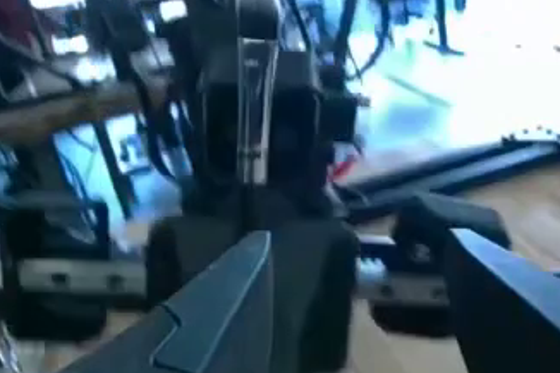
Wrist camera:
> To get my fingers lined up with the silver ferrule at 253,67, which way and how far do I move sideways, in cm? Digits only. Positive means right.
-3.5
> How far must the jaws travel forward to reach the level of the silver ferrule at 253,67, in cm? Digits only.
11.9
